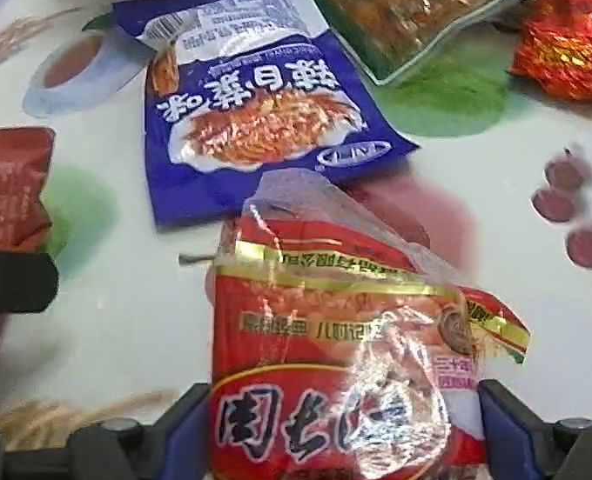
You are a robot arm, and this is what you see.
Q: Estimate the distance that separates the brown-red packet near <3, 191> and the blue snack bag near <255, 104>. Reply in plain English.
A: Somewhere around 0.128 meters.
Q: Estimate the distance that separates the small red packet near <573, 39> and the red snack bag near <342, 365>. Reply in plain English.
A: Somewhere around 0.253 meters.
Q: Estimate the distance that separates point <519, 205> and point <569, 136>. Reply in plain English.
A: Somewhere around 0.060 meters.
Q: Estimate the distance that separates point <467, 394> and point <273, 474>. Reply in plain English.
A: Somewhere around 0.042 meters.
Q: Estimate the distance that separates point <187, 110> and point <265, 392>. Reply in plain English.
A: Somewhere around 0.206 meters.
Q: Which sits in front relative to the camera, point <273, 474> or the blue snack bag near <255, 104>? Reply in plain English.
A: Going with point <273, 474>.
